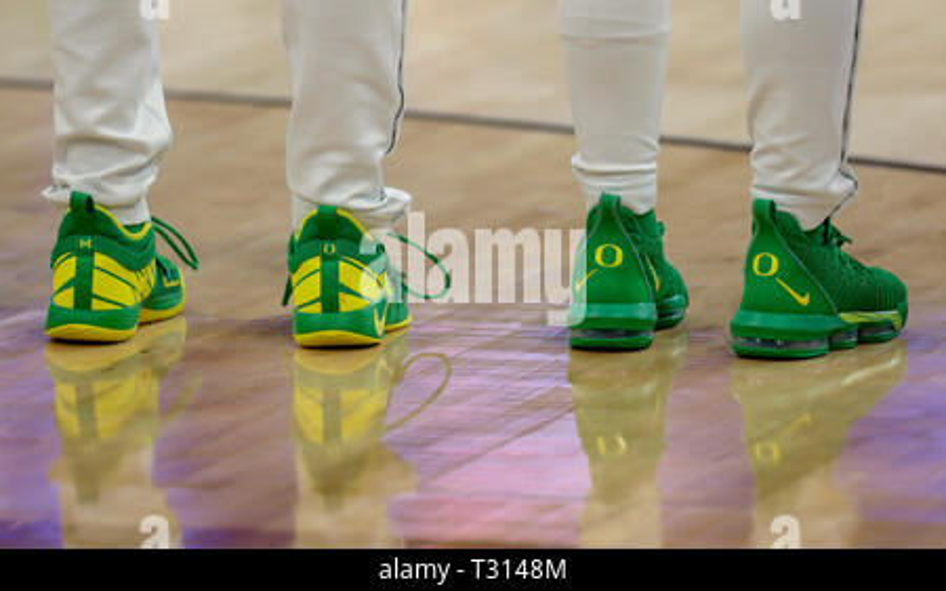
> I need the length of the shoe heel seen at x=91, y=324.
around 0.09 m
